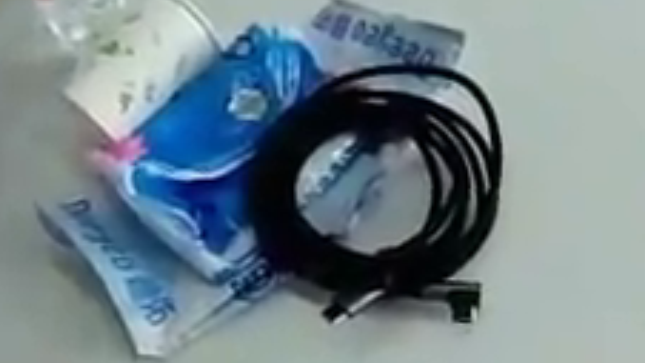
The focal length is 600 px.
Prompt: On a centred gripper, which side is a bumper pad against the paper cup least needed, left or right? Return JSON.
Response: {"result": "right"}

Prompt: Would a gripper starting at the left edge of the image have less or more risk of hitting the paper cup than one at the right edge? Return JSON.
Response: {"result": "more"}

